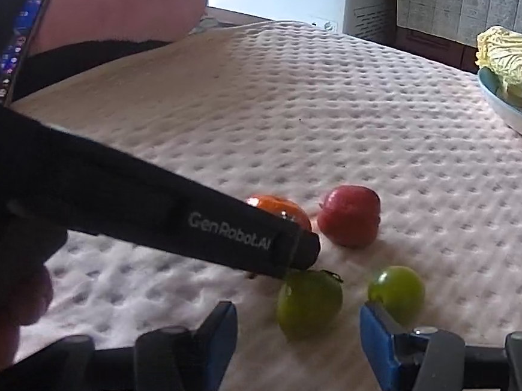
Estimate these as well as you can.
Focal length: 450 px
the green fruit at (312, 298) width estimate	1.1 inches
the green fruit at (312, 298) z-depth	7.3 inches
